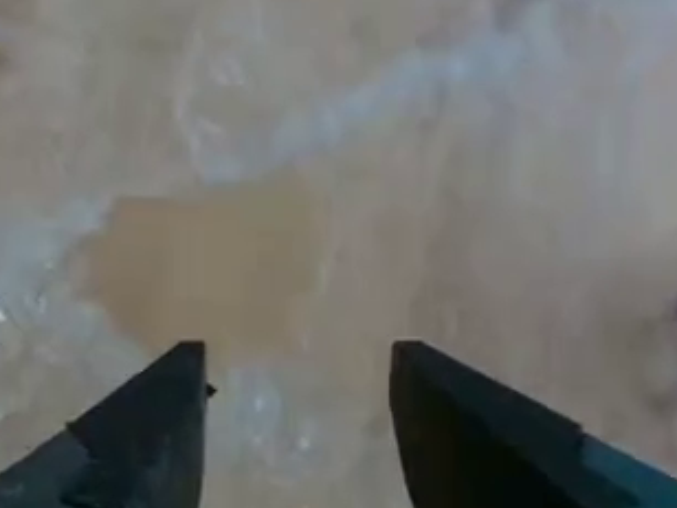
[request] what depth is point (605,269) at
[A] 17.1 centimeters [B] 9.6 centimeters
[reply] A
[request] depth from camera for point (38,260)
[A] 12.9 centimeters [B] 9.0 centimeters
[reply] A
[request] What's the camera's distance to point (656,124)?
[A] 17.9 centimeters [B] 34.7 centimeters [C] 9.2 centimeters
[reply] A
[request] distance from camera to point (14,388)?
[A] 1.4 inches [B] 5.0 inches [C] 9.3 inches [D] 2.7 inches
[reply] B
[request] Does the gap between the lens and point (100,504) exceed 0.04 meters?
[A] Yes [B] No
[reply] A
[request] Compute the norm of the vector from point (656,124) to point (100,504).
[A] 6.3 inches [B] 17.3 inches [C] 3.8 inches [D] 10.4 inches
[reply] A
